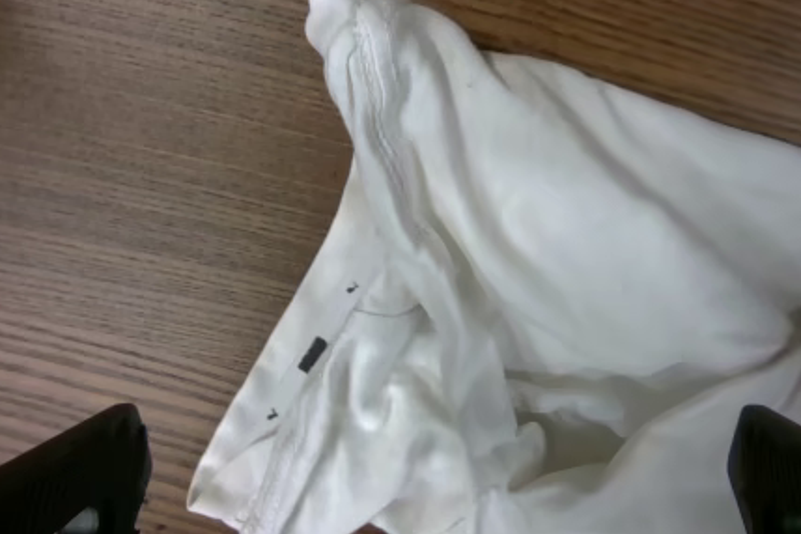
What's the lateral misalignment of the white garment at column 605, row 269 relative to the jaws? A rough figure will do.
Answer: 0.05 meters to the right
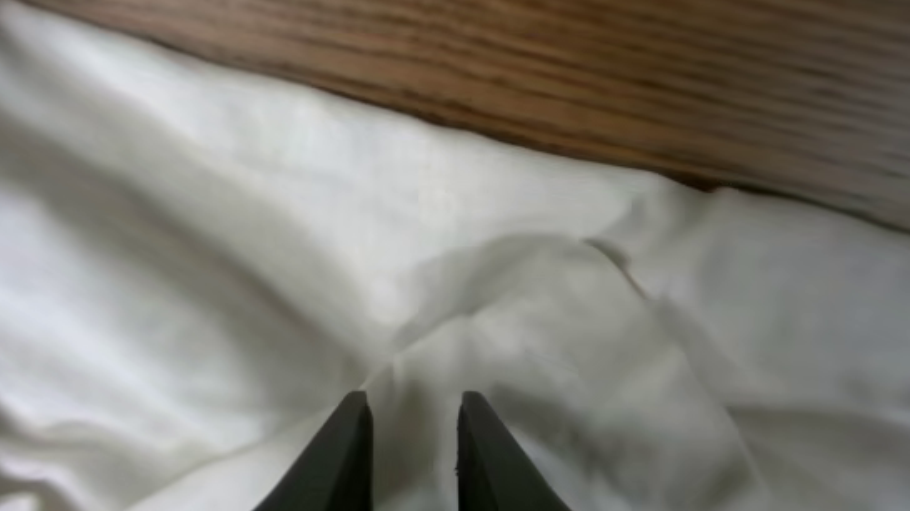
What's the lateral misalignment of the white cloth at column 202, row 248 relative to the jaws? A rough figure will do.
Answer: 0.04 meters to the left
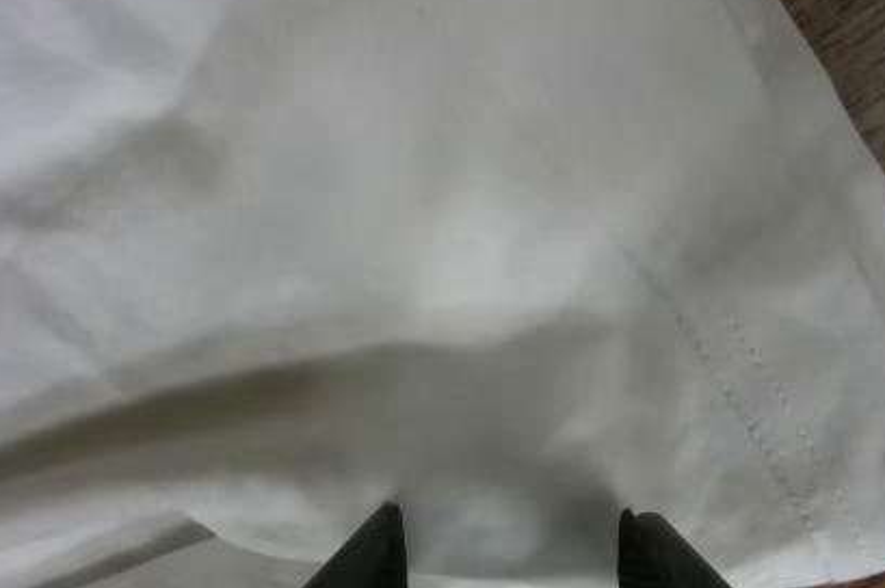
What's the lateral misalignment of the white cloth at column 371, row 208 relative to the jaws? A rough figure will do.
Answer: 0.02 meters to the left
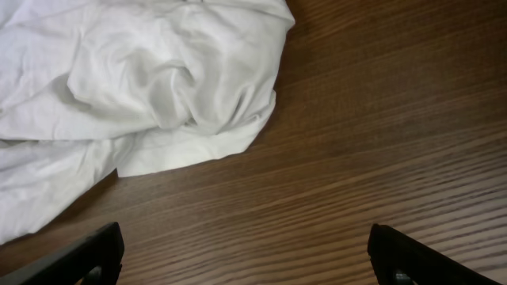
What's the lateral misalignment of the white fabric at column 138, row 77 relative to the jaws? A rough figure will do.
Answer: 0.10 meters to the left
